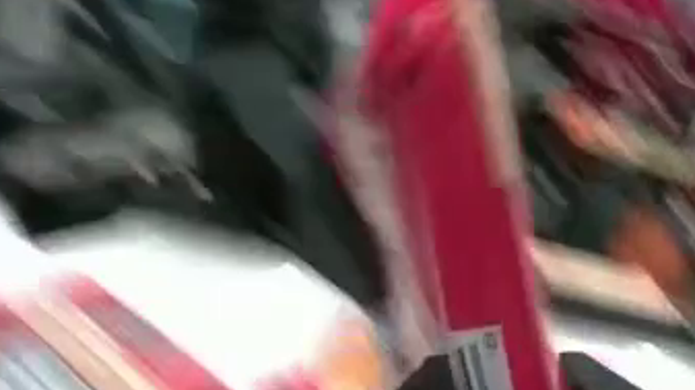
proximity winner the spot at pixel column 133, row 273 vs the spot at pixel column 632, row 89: the spot at pixel column 133, row 273
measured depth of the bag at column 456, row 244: 8.3 centimeters
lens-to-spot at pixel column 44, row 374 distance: 36.4 centimeters
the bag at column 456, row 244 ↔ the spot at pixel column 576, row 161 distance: 292.6 centimeters
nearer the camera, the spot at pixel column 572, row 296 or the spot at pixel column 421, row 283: the spot at pixel column 421, row 283
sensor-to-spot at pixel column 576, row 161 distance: 283.5 centimeters
